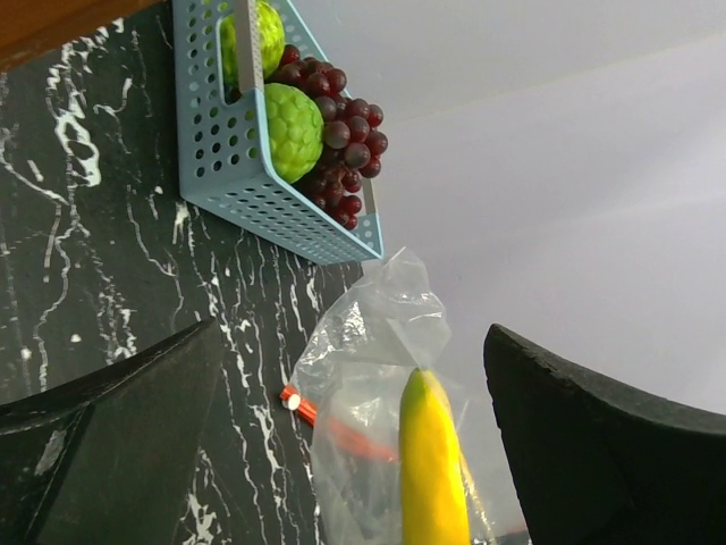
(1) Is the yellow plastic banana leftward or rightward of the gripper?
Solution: right
